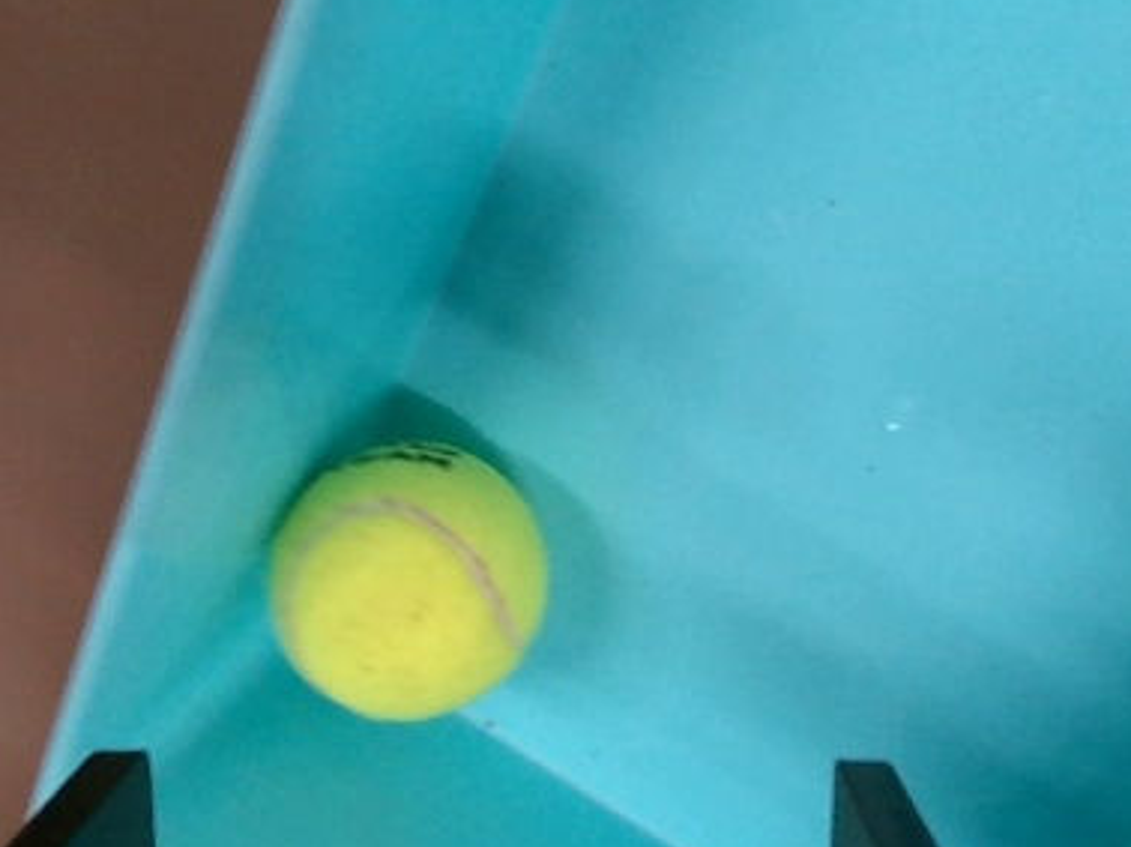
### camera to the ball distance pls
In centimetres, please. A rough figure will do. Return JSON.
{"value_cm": 26}

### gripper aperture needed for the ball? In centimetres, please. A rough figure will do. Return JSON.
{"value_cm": 7}

